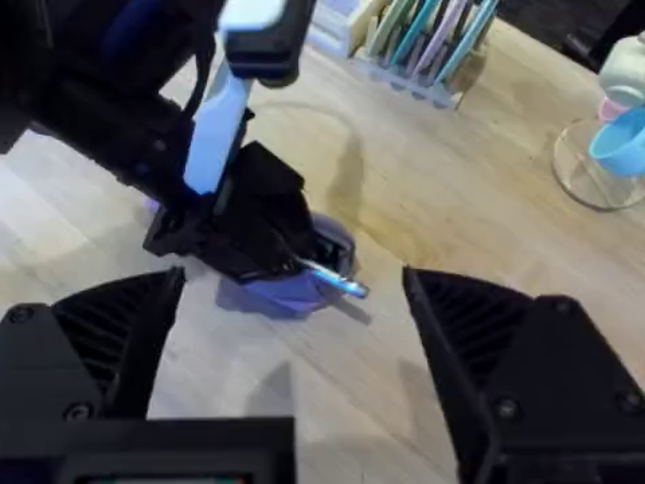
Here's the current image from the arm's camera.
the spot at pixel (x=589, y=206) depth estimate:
52cm.
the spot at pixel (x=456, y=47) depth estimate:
48cm.
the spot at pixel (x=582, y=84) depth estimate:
57cm.
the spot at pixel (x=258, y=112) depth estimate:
54cm.
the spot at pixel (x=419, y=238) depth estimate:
50cm.
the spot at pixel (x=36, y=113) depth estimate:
25cm.
